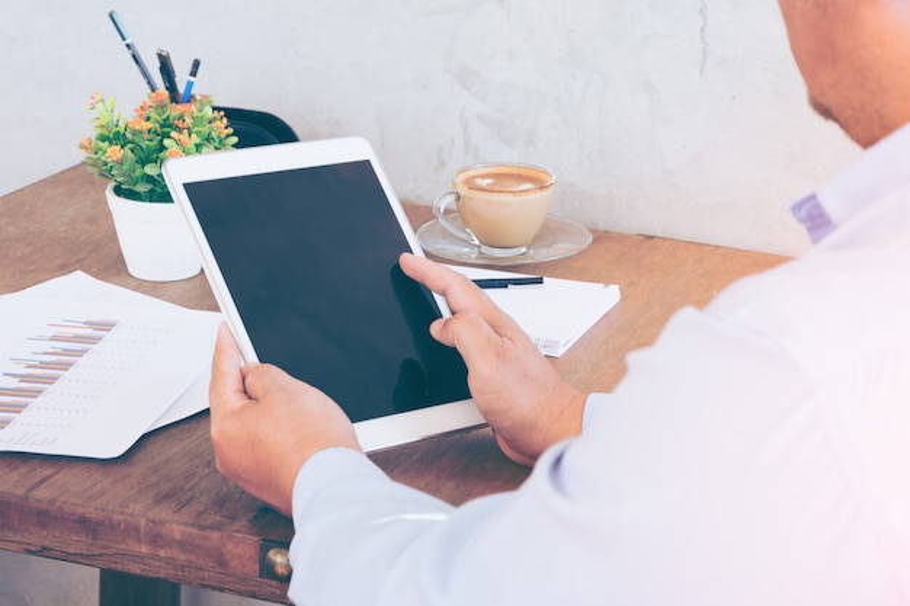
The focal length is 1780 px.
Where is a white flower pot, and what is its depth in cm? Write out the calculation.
Position in the image: (153, 239)
Endpoints: (106, 189), (191, 276)
Size in the image = √((191 − 106)² + (276 − 189)²) = 122 px
True size ≈ 10.4 cm
Depth = focal length × true size ÷ size in the image = 1780 × 10.4 ÷ 122 = 151.7 cm
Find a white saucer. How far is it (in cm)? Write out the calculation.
Position in the image: (535, 253)
Endpoints: (422, 244), (590, 240)
Size in the image = √((590 − 422)² + (244 − 240)²) = 168 px
True size ≈ 15.4 cm
Depth = focal length × true size ÷ size in the image = 1780 × 15.4 ÷ 168 = 163.2 cm
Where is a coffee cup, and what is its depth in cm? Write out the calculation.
Position in the image: (497, 205)
Endpoints: (435, 215), (551, 196)
Size in the image = √((551 − 435)² + (215 − 196)²) = 118 px
True size ≈ 10.5 cm
Depth = focal length × true size ÷ size in the image = 1780 × 10.5 ÷ 118 = 158.4 cm
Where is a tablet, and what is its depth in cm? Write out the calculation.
Position in the image: (326, 281)
Endpoints: (221, 153), (442, 432)
Size in the image = √((442 − 221)² + (432 − 153)²) = 356 px
True size ≈ 26.1 cm
Depth = focal length × true size ÷ size in the image = 1780 × 26.1 ÷ 356 = 130.5 cm
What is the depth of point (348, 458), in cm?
113.7
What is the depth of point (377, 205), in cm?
136.5
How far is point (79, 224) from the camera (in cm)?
167.2
